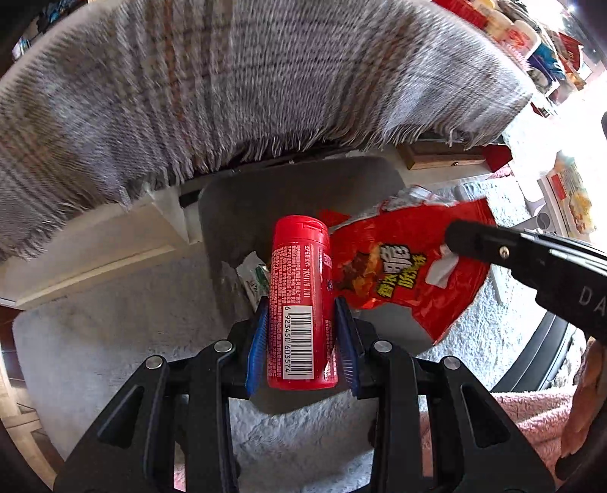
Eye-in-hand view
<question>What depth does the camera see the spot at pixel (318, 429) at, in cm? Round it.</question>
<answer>It's about 32 centimetres away.</answer>
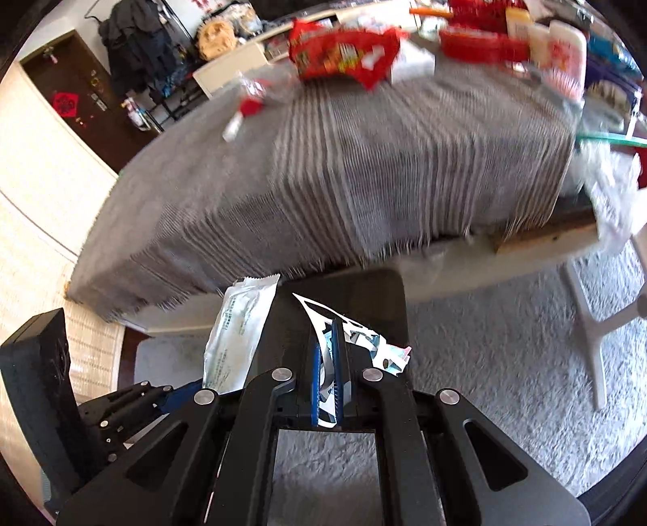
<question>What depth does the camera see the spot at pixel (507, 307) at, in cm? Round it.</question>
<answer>It's about 40 centimetres away.</answer>
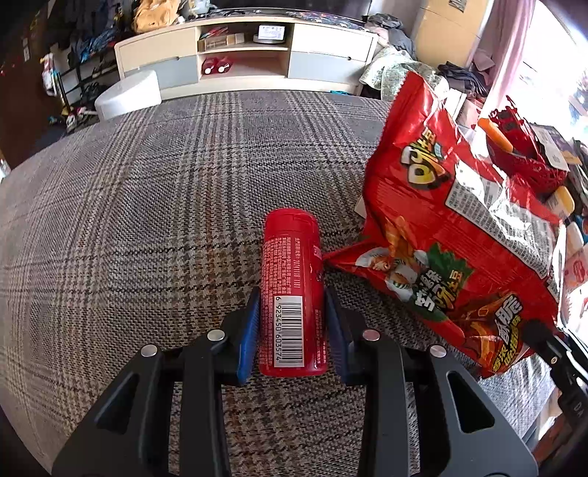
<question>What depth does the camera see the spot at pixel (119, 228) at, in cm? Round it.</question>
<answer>It's about 14 centimetres away.</answer>
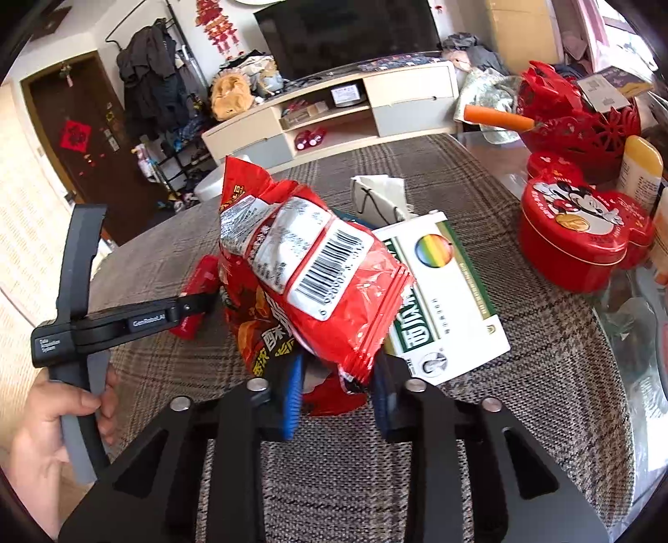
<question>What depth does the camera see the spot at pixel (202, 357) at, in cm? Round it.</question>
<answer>It's about 20 centimetres away.</answer>
